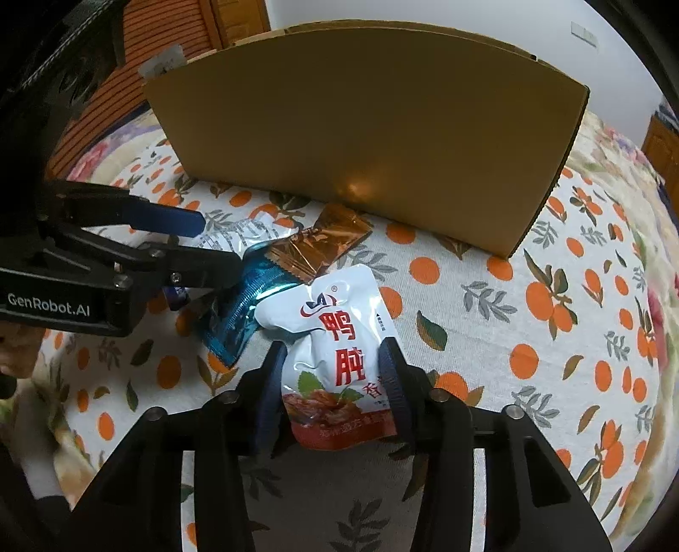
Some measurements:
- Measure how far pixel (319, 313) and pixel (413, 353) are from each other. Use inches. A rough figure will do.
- 2 inches.
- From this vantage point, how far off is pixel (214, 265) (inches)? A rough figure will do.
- 4 inches.
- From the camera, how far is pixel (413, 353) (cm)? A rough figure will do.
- 13 centimeters.
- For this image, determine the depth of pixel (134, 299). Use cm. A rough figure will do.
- 7 centimeters.
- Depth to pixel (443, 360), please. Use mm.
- 121 millimeters.
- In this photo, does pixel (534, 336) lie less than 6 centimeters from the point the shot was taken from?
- No.
